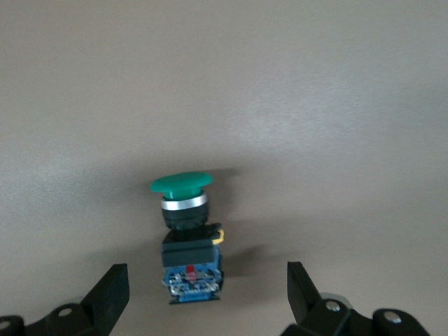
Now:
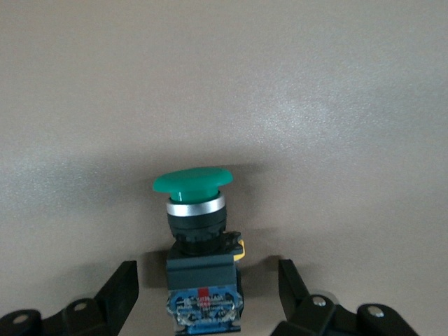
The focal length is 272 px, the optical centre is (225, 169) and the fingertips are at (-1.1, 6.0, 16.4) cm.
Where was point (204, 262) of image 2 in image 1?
[191, 245]
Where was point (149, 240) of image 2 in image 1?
[148, 230]
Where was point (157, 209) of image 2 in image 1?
[154, 205]
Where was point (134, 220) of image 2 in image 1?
[136, 215]
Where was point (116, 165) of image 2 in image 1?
[121, 171]
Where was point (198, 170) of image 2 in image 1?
[186, 174]
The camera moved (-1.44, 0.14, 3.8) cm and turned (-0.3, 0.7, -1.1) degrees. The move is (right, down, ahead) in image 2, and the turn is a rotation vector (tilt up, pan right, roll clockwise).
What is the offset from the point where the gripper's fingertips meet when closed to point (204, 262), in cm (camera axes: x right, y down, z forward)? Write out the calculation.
In image 1: (191, 245)
Lens distortion: small
Corrected for the turn = (191, 245) rotated by (0.3, -0.7, 1.1) degrees = (186, 243)
Parallax in y = 243 - 262 = -19 px
Pixels from centre = 243 - 169 = 74 px
Depth = (focal length * move down - pixels from centre * move ahead) / parallax = (272 * 0.14 - 74 * 3.8) / (-19) = (38.08 - 281.2) / (-19) = -243.12 / (-19) = 12.8 cm
Right of the camera = (x - centre x) * depth / focal length = (204 - 225) * 12.8 / 272 = -1.0 cm
Down from the camera = (y - centre y) * depth / focal length = (262 - 169) * 12.8 / 272 = 4.4 cm
Offset = (right, down, depth) - fingertips = (-1.0, 4.4, 12.8) - (-1.1, 6.0, 16.4) = (0.1, -1.6, -3.6) cm
Would the fingertips close on that exact spot? no
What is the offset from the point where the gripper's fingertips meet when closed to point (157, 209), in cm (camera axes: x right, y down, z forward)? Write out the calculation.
In image 1: (154, 205)
Lens distortion: small
Corrected for the turn = (154, 205) rotated by (0.3, -0.7, 1.1) degrees = (150, 202)
Parallax in x = 150 - 157 = -7 px, too small to triangulate
Depth by eye ≈ 15.7 cm
Right of the camera = (x - centre x) * depth / focal length = (157 - 225) * 15.7 / 272 = -3.9 cm
Down from the camera = (y - centre y) * depth / focal length = (209 - 169) * 15.7 / 272 = 2.3 cm
Offset = (right, down, depth) - fingertips = (-3.9, 2.3, 15.7) - (-1.1, 6.0, 16.4) = (-2.8, -3.7, -0.7) cm
Would the fingertips close on that exact spot? no
